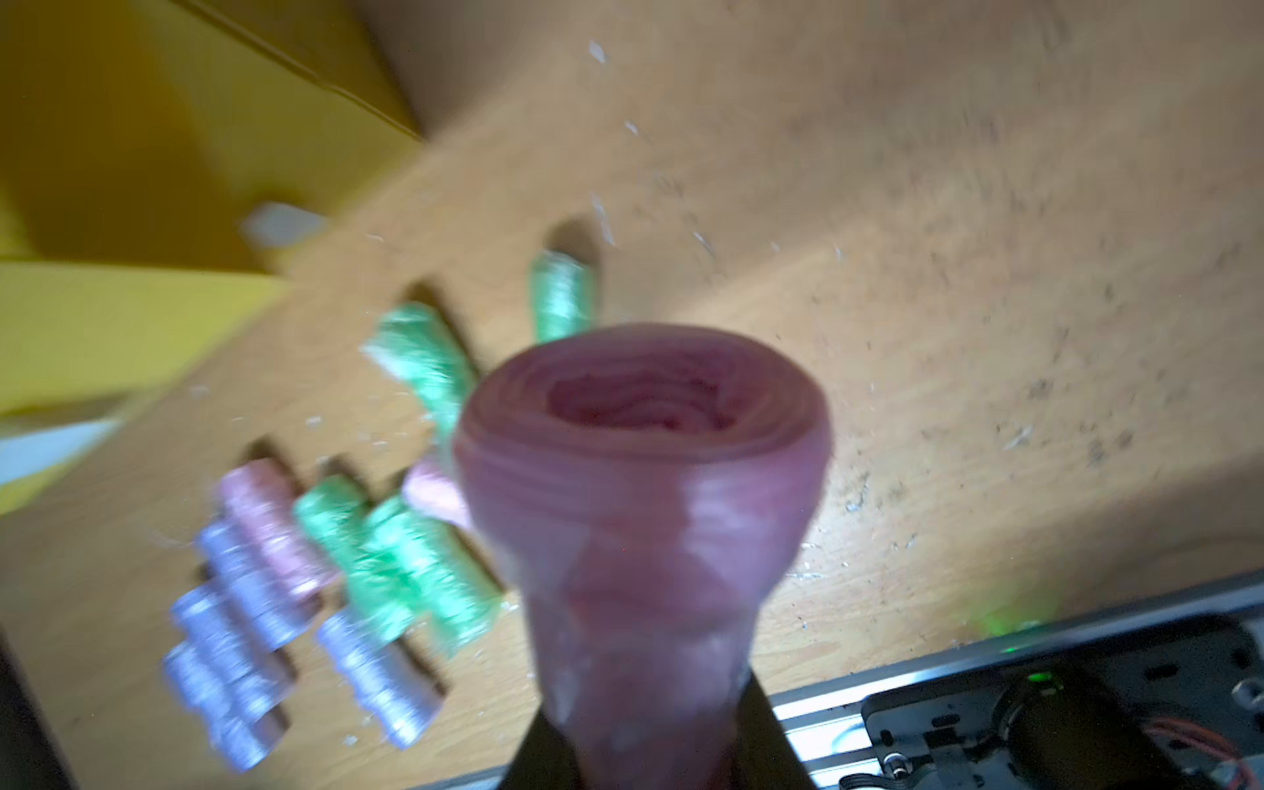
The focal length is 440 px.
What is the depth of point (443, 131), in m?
0.28
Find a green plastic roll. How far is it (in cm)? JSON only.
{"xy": [563, 284], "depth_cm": 24.6}
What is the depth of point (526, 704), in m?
0.33
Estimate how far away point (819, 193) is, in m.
0.24
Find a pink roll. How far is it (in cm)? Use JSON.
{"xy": [257, 489], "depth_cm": 31.8}
